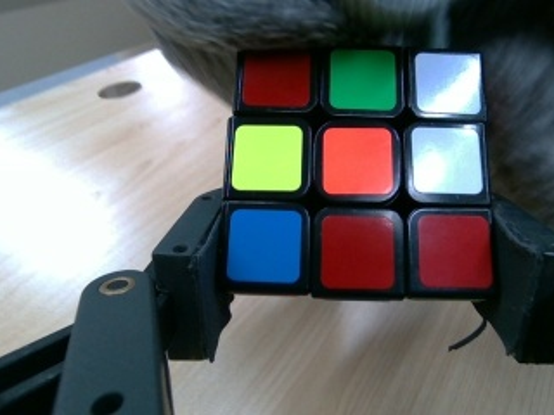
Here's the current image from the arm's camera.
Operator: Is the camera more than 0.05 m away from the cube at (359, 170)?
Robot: Yes.
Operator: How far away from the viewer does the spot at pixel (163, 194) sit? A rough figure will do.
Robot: 0.29 m.
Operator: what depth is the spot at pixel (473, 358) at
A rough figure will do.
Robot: 0.17 m.
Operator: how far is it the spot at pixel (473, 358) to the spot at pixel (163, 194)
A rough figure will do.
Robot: 0.23 m.
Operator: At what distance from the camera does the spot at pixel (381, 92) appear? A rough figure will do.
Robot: 0.09 m.
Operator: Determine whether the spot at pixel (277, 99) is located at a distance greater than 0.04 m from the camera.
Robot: Yes.
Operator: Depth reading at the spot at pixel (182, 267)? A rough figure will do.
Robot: 0.07 m.
